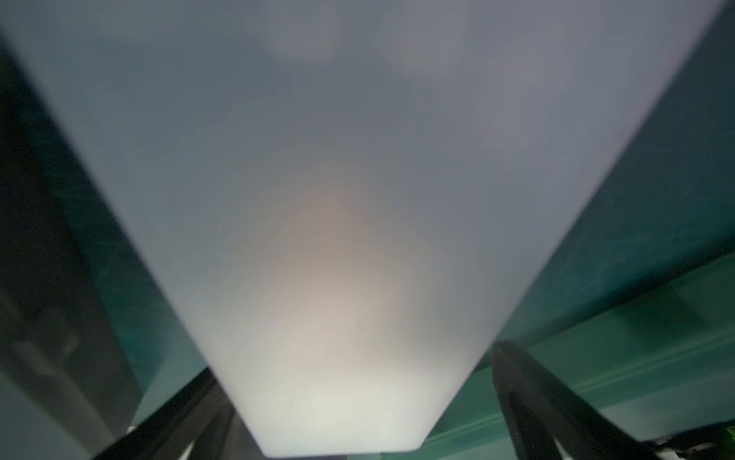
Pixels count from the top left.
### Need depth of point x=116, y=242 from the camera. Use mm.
72 mm

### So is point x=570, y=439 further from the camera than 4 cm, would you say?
yes

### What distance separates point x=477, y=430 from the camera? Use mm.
116 mm

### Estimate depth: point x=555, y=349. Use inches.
4.2 in

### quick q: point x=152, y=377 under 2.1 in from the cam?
no

